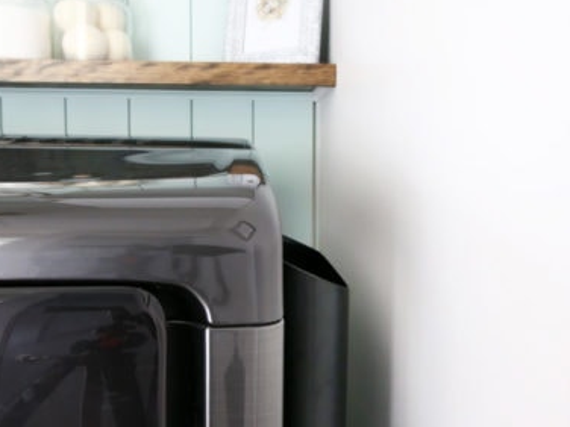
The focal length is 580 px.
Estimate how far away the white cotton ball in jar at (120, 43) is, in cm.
104.4
